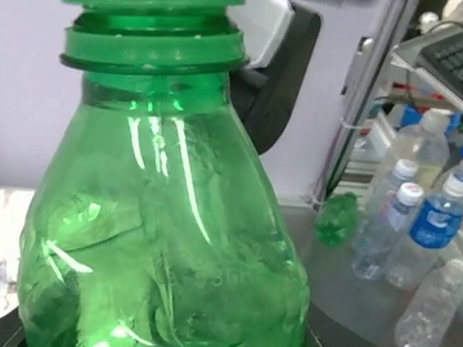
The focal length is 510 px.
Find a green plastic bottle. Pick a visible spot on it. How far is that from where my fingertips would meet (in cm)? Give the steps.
Where the fingertips would meet: at (173, 287), depth ≈ 14.9 cm
Green plastic bottle: at (163, 291), depth ≈ 8.1 cm
Ahead = object depth - fingertip depth = 8.1 - 14.9 = -6.8 cm
Right of the fingertips ≈ 0.2 cm
Down from the fingertips ≈ -0.8 cm
Straight-line distance = √(ahead² + right² + down²) = √((-6.8)² + 0.2² + (-0.8)²) = 6.8 cm
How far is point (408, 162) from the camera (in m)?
0.786
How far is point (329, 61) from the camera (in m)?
0.795
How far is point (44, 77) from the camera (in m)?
0.785
